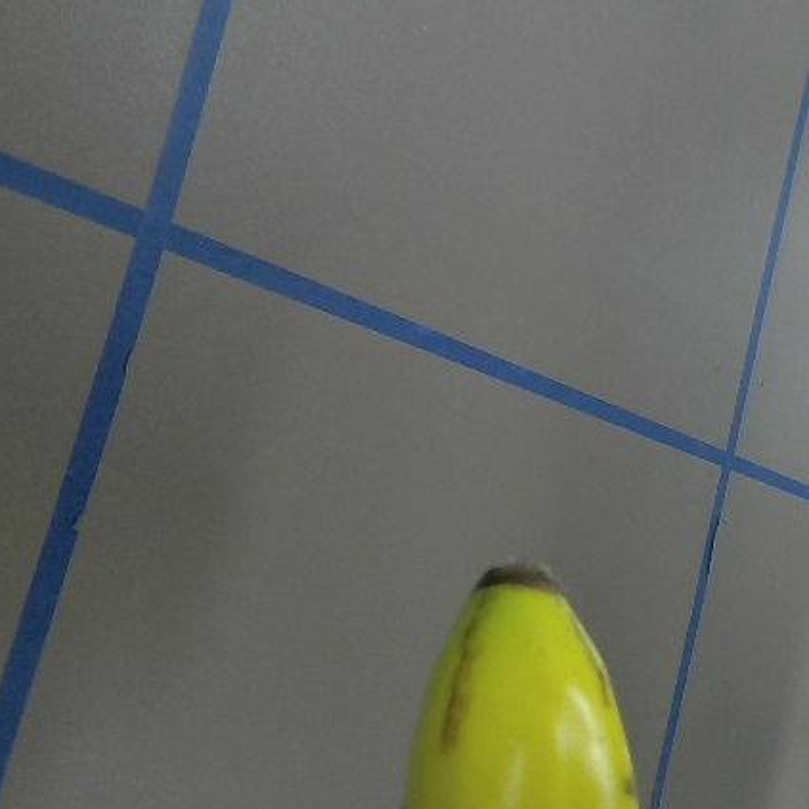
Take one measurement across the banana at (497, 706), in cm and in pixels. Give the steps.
True size ~ 3.1 cm
Opposite edges: (425, 706), (616, 706)
Size in pixels = 616 - 425 = 191 px
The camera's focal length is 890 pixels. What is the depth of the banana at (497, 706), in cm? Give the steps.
Distance from the camera = focal length * true size / size in pixels = 890 * 3.1 / 191 = 14.4 cm
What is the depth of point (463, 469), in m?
0.418
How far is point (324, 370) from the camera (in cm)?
36.1
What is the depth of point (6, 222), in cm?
27.7
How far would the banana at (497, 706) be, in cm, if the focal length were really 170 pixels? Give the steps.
Distance from the camera = focal length * true size / size in pixels = 170 * 3.1 / 191 = 2.8 cm
